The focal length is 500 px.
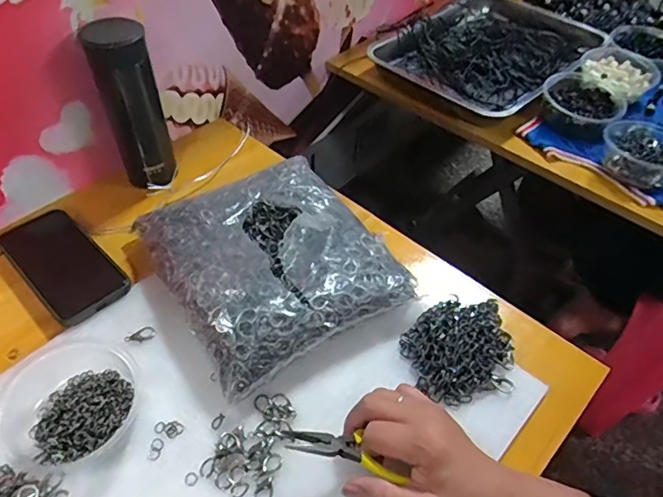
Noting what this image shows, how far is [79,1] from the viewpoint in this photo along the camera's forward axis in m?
0.54

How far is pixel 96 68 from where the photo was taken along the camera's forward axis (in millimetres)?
549

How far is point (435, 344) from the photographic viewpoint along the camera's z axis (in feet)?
1.58

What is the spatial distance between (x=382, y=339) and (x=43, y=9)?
49.0 cm

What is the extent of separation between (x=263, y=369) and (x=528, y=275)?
30.91 inches

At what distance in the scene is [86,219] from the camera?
0.62 meters

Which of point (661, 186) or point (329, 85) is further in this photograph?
point (329, 85)

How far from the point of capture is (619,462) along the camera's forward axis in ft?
2.96

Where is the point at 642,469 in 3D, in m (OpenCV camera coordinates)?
(0.559, 0.398, 0.895)

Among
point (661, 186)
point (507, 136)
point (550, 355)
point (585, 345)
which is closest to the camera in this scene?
point (550, 355)

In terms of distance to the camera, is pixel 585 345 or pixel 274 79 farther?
pixel 585 345

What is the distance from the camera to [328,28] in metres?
0.84

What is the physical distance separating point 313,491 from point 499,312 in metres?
0.28

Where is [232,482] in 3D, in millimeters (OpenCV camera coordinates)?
(-82, 194, 402)

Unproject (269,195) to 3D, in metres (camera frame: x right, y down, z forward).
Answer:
(-0.073, -0.062, 0.585)

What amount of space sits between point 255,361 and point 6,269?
328mm

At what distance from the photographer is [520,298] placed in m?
1.09

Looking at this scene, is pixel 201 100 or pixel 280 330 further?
pixel 201 100

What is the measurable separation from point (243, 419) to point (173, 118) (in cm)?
46.0

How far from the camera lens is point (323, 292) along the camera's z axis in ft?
1.55

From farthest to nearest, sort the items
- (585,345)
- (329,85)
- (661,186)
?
(585,345)
(329,85)
(661,186)

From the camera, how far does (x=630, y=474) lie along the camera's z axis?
89.5 centimetres

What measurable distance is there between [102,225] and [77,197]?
46 millimetres
